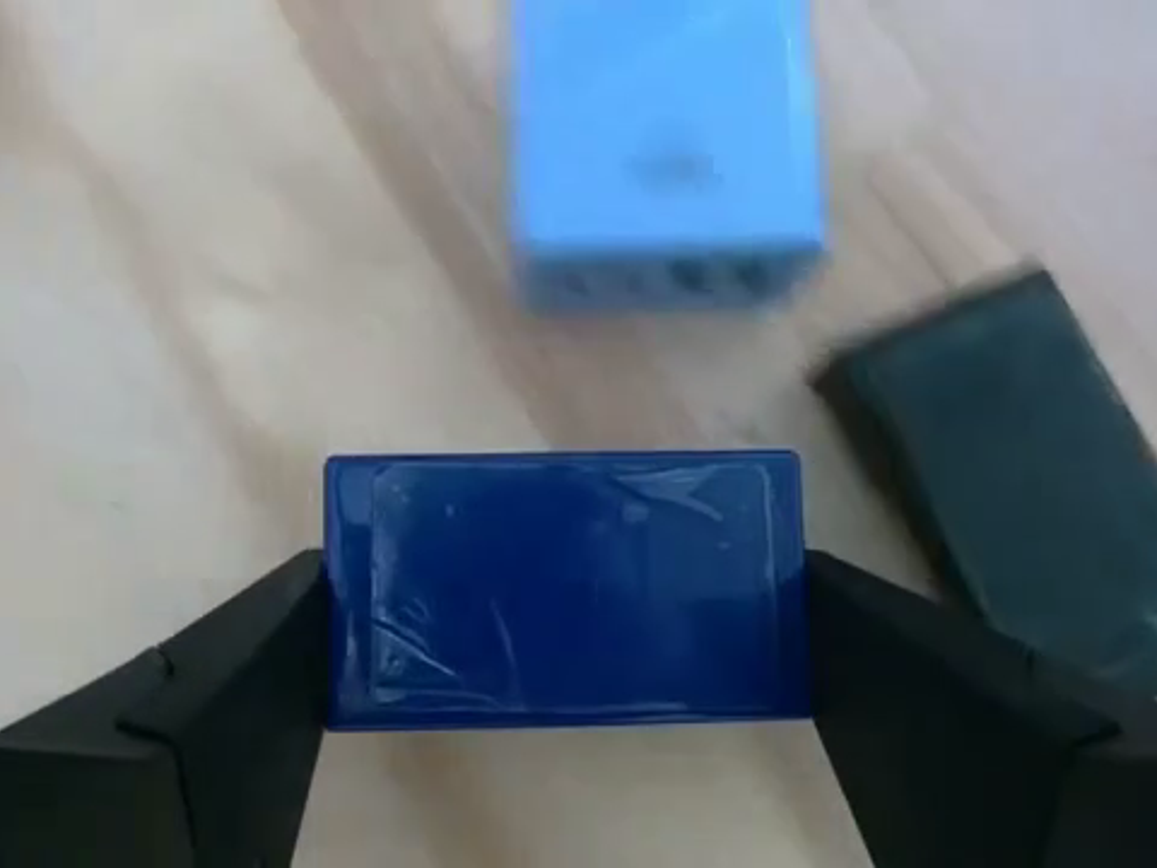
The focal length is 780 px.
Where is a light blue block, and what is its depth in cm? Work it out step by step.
Pixel: (666, 119)
Edge pixels: (514, 154), (818, 154)
Apparent size = 818 - 514 = 304 px
True size ≈ 4.5 cm
Distance = focal length × true size / apparent size = 780 × 4.5 / 304 = 11.5 cm
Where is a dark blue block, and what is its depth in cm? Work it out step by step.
Pixel: (570, 587)
Edge pixels: (334, 593), (801, 586)
Apparent size = √((801 - 334)² + (593 - 586)²) = 467 px
True size ≈ 5.9 cm
Distance = focal length × true size / apparent size = 780 × 5.9 / 467 = 9.9 cm
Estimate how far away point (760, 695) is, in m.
0.096
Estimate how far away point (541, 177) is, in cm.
11.7
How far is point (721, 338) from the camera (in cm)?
13.8
